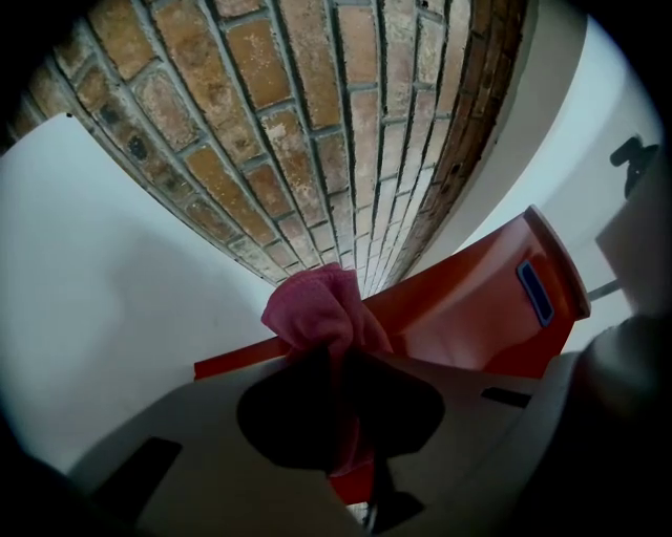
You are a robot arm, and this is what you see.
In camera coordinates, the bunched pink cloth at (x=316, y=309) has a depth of 11 cm.
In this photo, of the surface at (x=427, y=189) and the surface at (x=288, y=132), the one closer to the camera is the surface at (x=288, y=132).
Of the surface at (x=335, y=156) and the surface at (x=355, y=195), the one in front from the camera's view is the surface at (x=335, y=156).
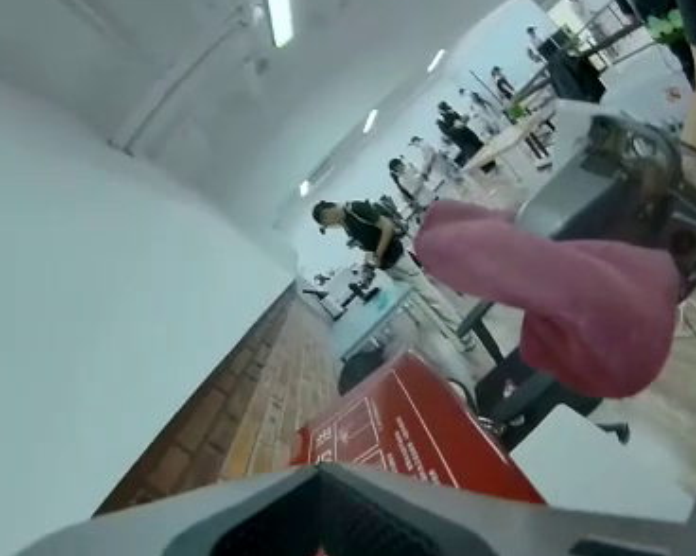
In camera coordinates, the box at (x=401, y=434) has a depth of 21 cm.
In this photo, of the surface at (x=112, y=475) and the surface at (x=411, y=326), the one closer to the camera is the surface at (x=112, y=475).
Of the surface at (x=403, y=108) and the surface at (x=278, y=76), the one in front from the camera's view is the surface at (x=278, y=76).
